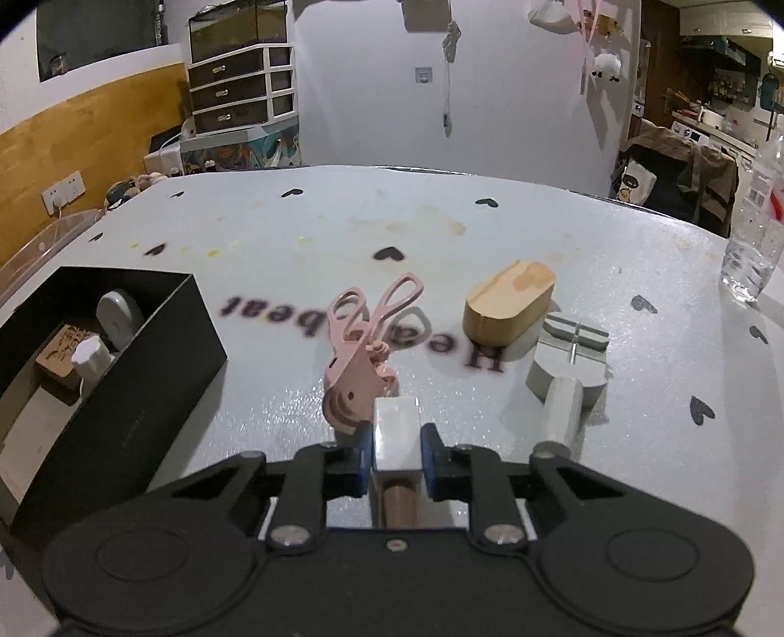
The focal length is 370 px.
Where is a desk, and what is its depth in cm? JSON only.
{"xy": [343, 234], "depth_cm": 34.8}
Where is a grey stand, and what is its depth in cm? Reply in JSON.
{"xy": [569, 373], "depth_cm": 18.6}
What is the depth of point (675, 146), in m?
0.74
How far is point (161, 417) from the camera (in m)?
0.17
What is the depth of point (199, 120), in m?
0.96
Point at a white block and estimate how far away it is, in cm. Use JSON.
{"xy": [396, 427], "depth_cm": 14.0}
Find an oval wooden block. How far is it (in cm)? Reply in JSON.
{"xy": [510, 305], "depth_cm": 22.5}
